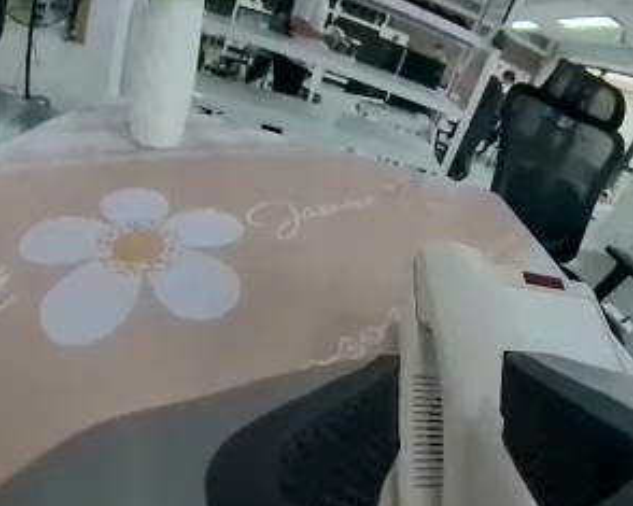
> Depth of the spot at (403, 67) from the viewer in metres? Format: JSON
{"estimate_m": 2.136}
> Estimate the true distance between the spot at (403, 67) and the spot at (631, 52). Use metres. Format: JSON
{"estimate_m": 3.846}
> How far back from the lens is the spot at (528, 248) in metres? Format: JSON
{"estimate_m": 0.391}
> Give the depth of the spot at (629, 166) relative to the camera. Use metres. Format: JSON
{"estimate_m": 2.823}
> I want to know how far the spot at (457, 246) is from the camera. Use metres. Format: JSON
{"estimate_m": 0.186}
